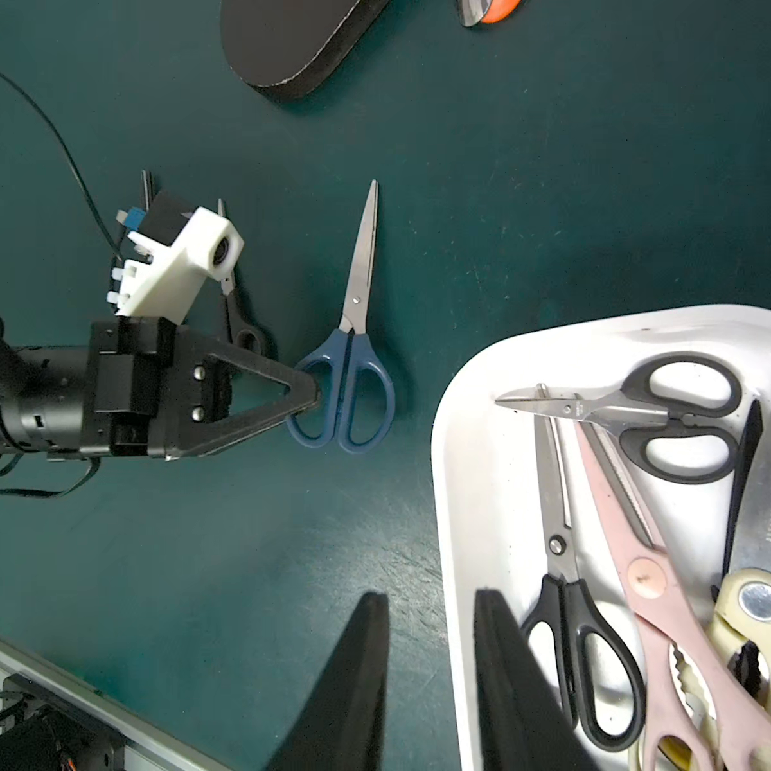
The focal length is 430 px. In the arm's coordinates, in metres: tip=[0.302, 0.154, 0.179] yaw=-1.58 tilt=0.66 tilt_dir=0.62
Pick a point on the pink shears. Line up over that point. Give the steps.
Pink shears: at (647, 574)
Where the gripper would land: (535, 494)
Offset right in the image: about 0.054 m
Offset up in the image: about -0.028 m
Image right, in the arm's axes = (cos(yaw), sin(yaw)) = (cos(-1.58), sin(-1.58)) = (-0.009, -1.000)
Image up, in the arm's axes = (-sin(yaw), cos(yaw)) = (1.000, -0.009)
Move = offset right * image right + offset up * image up = 0.054 * (-0.009, -1.000) + (-0.028) * (1.000, -0.009) = (-0.028, -0.054) m
Goal = tip + move = (0.302, 0.154) + (-0.028, -0.054) = (0.274, 0.100) m
Distance to move = sqrt((-0.028)^2 + (-0.054)^2) = 0.061 m
Lined up to begin with (within 0.02 m)? 0.061 >= 0.02, so no
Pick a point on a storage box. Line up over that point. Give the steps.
Storage box: at (483, 534)
Where the gripper would land: (535, 494)
Offset right in the image: about -0.025 m
Offset up in the image: about -0.020 m
Image right, in the arm's axes = (cos(yaw), sin(yaw)) = (cos(-1.58), sin(-1.58)) = (-0.009, -1.000)
Image up, in the arm's axes = (-sin(yaw), cos(yaw)) = (1.000, -0.009)
Move = offset right * image right + offset up * image up = -0.025 * (-0.009, -1.000) + (-0.020) * (1.000, -0.009) = (-0.020, 0.025) m
Goal = tip + move = (0.302, 0.154) + (-0.020, 0.025) = (0.282, 0.179) m
Distance to move = sqrt((-0.020)^2 + 0.025^2) = 0.032 m
Lined up to begin with (within 0.02 m)? 0.032 >= 0.02, so no
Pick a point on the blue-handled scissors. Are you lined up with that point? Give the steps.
Blue-handled scissors: at (356, 313)
Where the gripper would land: (535, 494)
Offset right in the image: about -0.113 m
Offset up in the image: about 0.102 m
Image right, in the arm's axes = (cos(yaw), sin(yaw)) = (cos(-1.58), sin(-1.58)) = (-0.009, -1.000)
Image up, in the arm's axes = (-sin(yaw), cos(yaw)) = (1.000, -0.009)
Move = offset right * image right + offset up * image up = -0.113 * (-0.009, -1.000) + 0.102 * (1.000, -0.009) = (0.103, 0.112) m
Goal = tip + move = (0.302, 0.154) + (0.103, 0.112) = (0.405, 0.266) m
Distance to move = sqrt(0.103^2 + 0.112^2) = 0.152 m
Lined up (within 0.02 m)? 0.152 >= 0.02, so no
